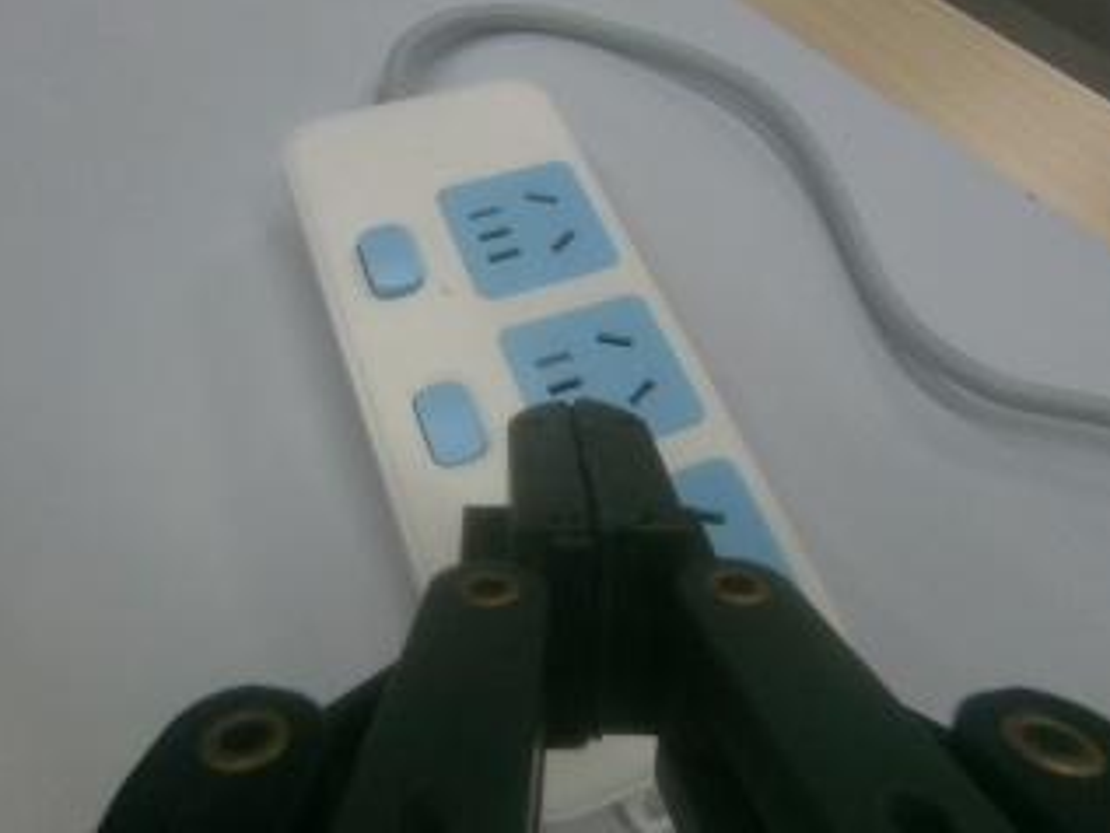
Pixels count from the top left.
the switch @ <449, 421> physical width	1.2 cm
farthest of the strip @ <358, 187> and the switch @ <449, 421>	The strip
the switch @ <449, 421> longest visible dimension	1.8 cm
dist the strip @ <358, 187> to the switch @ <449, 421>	6.7 cm
